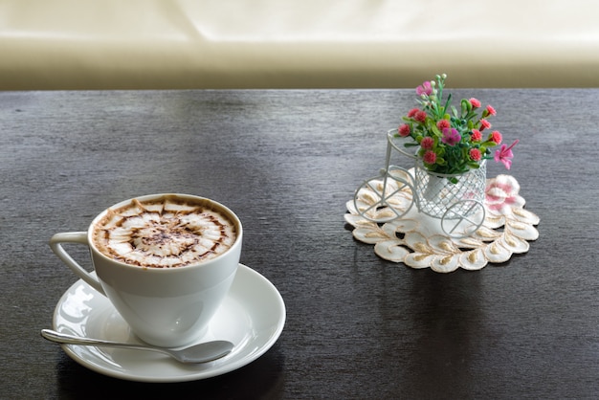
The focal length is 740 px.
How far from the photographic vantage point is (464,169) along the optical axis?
2.78ft

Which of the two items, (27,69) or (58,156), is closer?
(58,156)

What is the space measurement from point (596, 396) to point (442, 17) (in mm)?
1386

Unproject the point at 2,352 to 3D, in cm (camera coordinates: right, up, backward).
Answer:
(-26, -13, -64)

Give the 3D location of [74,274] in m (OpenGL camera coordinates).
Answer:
(-0.23, -0.08, -0.75)

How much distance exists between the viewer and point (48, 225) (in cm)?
84

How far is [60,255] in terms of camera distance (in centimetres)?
66

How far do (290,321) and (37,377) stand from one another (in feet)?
0.74

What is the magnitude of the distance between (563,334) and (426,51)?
1.13 m

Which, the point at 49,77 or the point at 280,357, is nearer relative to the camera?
the point at 280,357

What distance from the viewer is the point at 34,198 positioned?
897mm

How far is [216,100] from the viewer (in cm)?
117

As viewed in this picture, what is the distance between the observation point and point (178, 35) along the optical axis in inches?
68.6

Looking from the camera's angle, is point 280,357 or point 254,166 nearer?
point 280,357

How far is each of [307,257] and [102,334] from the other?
24 cm

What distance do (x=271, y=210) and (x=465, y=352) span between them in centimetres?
32

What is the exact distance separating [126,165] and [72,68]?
0.79 meters

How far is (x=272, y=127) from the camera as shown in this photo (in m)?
1.09

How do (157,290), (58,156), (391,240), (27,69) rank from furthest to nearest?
(27,69)
(58,156)
(391,240)
(157,290)

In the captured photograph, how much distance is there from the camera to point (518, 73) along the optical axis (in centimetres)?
170

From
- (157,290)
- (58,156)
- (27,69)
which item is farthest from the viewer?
(27,69)

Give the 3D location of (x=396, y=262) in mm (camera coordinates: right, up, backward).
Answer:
(104, -67, -799)

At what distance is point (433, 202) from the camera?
2.90 ft
